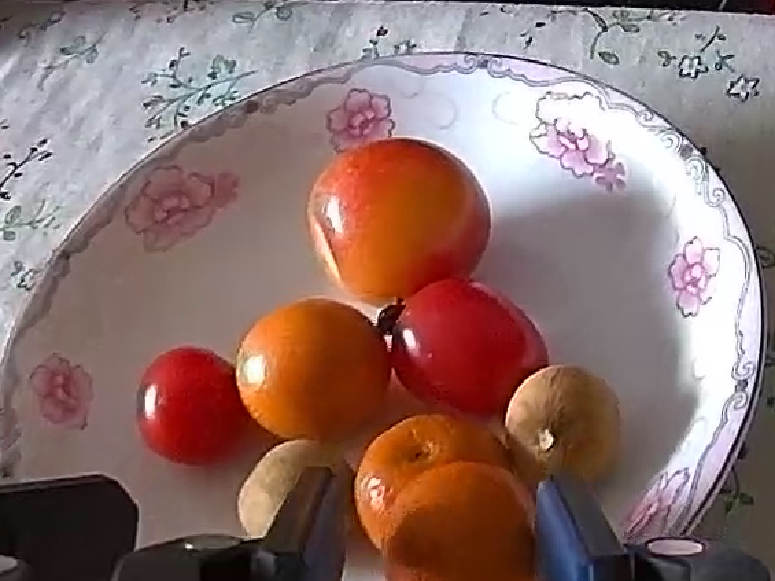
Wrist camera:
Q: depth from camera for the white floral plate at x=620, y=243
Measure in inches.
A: 9.6 in.
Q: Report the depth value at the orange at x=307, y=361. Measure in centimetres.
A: 21.8 cm.
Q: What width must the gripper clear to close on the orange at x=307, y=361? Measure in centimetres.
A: 3.4 cm.
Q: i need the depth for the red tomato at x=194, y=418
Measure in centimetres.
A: 22.7 cm.
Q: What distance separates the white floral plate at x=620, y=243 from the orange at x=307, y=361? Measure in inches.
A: 3.2 in.
